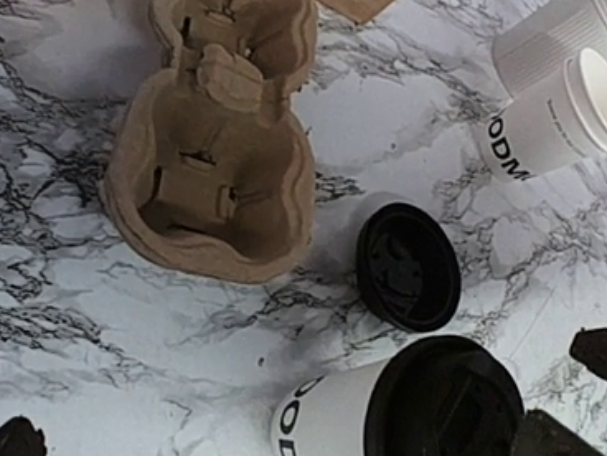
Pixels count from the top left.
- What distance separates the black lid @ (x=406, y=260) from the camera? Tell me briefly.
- I'd say 0.383 m.
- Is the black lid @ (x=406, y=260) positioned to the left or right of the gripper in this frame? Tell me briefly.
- right
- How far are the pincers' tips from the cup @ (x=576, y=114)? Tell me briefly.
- roughly 0.386 m
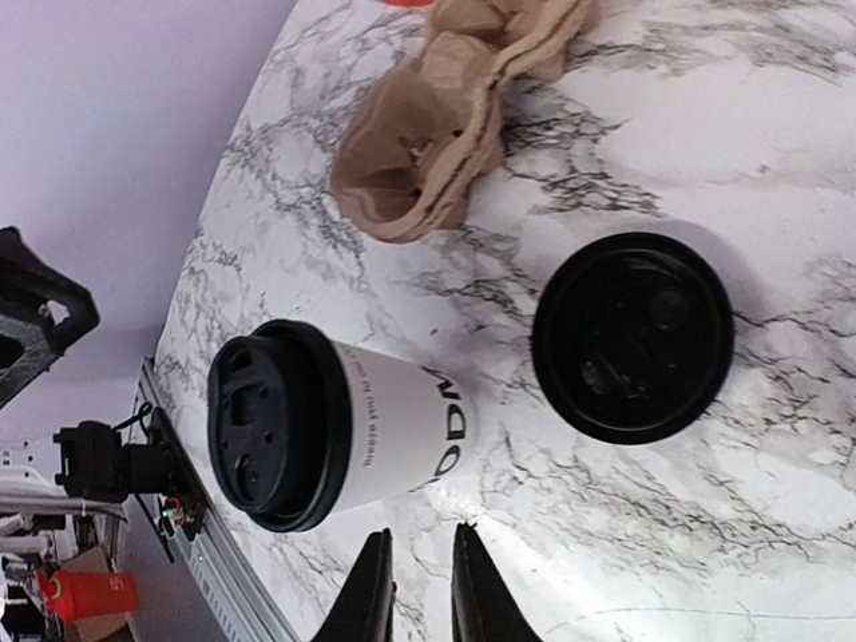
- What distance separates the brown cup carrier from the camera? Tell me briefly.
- I'd say 0.281 m.
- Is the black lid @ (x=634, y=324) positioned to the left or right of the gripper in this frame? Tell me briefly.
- right
